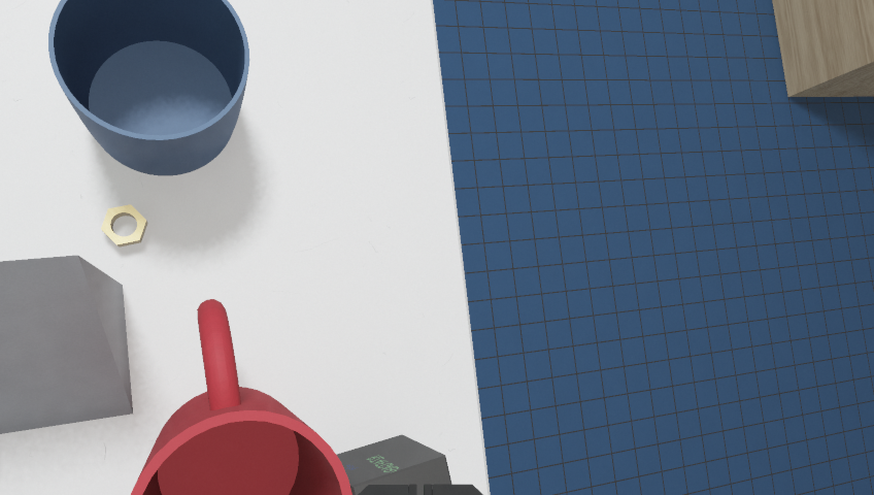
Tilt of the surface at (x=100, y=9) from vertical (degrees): 1
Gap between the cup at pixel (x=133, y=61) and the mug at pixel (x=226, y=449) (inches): 2
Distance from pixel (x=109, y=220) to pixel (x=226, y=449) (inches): 4
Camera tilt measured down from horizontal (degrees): 70
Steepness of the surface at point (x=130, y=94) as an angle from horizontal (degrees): 0
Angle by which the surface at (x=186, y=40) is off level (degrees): 86
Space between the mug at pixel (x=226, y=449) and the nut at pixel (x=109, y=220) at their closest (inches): 2
